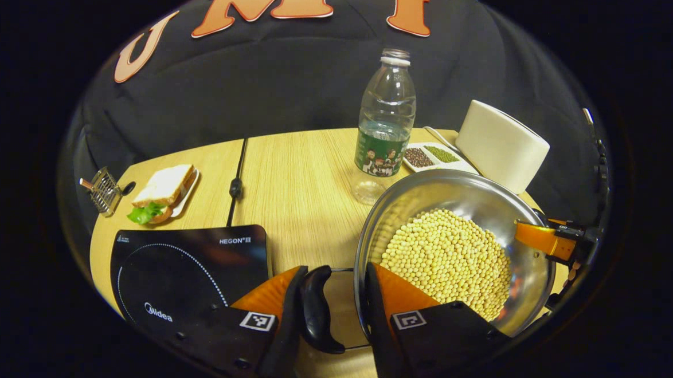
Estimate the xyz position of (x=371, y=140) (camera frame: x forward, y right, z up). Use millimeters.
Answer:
(192, 38, 60)

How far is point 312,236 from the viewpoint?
8.66 inches

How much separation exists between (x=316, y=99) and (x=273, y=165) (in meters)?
0.229

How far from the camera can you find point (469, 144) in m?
0.322

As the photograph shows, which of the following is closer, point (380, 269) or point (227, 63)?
point (380, 269)

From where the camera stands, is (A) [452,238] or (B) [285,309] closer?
(B) [285,309]

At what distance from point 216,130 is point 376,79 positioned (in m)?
0.445

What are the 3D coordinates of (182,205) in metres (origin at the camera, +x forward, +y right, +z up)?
(0.219, -0.251, -0.032)

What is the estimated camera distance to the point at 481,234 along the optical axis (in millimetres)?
189

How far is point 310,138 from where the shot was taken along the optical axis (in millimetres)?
406

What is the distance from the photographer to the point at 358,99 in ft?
1.389

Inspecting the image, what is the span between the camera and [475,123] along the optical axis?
284mm

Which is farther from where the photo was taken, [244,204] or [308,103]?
[308,103]

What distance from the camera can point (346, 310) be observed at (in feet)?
0.484

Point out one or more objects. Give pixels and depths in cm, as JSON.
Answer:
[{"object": "induction cooktop", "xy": [187, 263], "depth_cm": 12.5}, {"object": "nearly empty bottle", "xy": [385, 127], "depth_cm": 17.5}, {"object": "table", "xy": [297, 172], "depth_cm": 31.1}]

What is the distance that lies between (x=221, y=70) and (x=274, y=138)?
249 mm

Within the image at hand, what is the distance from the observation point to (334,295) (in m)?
0.162

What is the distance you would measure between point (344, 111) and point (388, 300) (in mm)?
477
